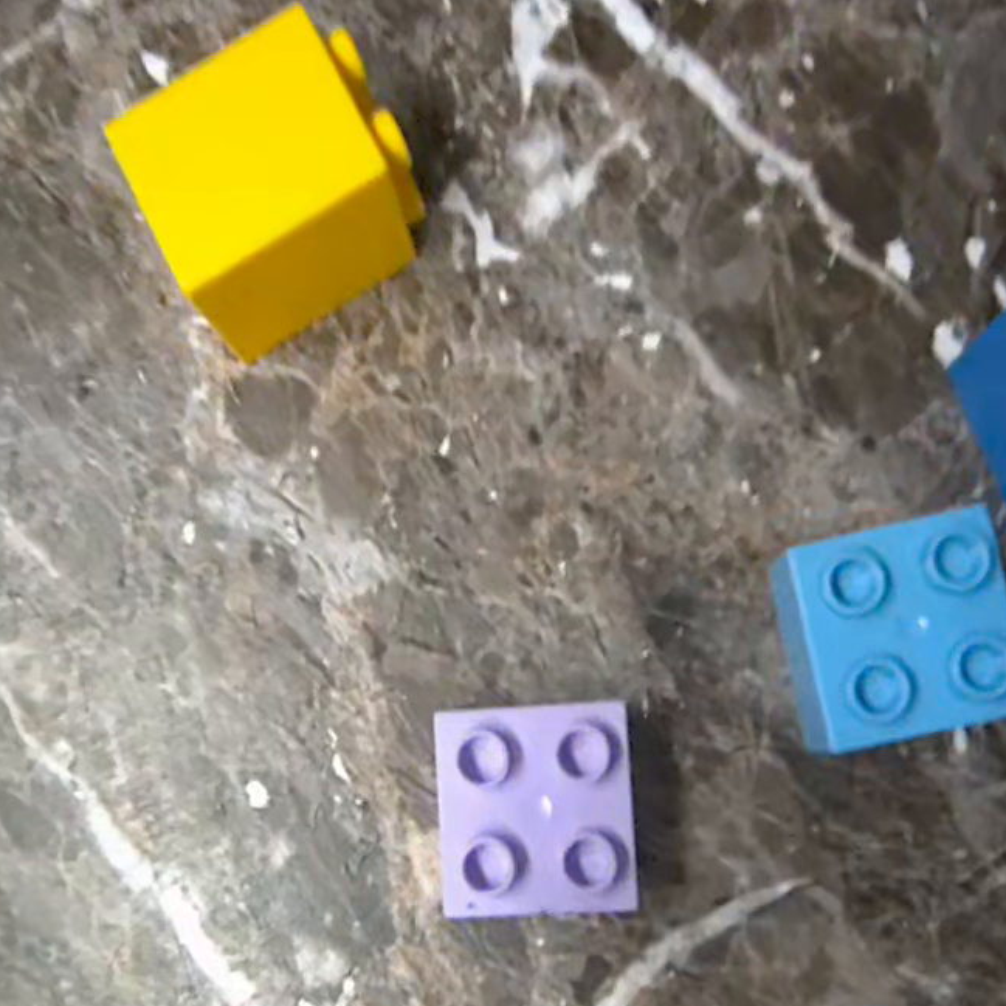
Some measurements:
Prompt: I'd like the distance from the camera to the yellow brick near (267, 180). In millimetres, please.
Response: 171 millimetres

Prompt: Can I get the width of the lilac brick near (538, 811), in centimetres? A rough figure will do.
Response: 3 centimetres

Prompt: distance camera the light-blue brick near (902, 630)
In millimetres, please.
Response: 166 millimetres

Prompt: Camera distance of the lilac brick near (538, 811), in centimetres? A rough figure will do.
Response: 17 centimetres

